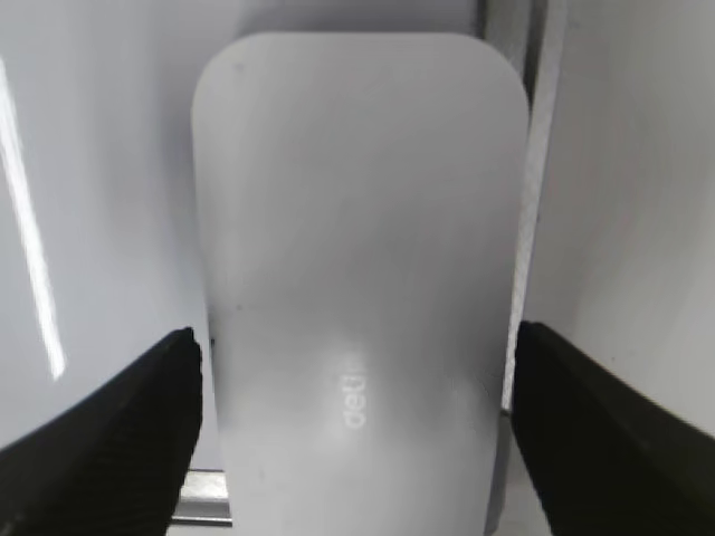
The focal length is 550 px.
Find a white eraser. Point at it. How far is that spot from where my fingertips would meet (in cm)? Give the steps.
Where the fingertips would meet: pixel (354, 362), depth ≈ 12.1 cm
White eraser: pixel (359, 223), depth ≈ 10.7 cm
Forward = object depth − fingertip depth = 10.7 − 12.1 = -1.4 cm
Right of the fingertips ≈ 0.1 cm
Down from the fingertips ≈ -3.0 cm
Total distance = √(forward² + right² + down²) = √((-1.4)² + 0.1² + (-3.0)²) = 3.3 cm
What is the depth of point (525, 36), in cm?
11.9
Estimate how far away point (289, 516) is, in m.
0.131
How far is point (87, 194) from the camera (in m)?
0.138
